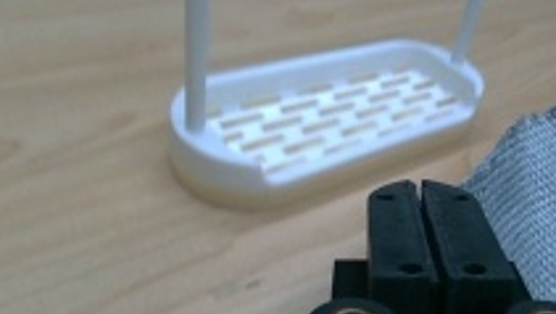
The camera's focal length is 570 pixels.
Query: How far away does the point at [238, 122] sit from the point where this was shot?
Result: It's roughly 26.0 centimeters from the lens.
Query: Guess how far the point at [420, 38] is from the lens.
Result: It's about 38.6 centimeters away.
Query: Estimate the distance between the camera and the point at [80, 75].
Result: 30.2 centimeters from the camera.
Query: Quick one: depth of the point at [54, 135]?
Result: Approximately 26.2 centimeters.
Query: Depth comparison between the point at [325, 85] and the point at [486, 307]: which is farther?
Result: The point at [325, 85] is farther.
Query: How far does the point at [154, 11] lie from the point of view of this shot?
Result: The camera is 36.9 centimeters from the point at [154, 11].
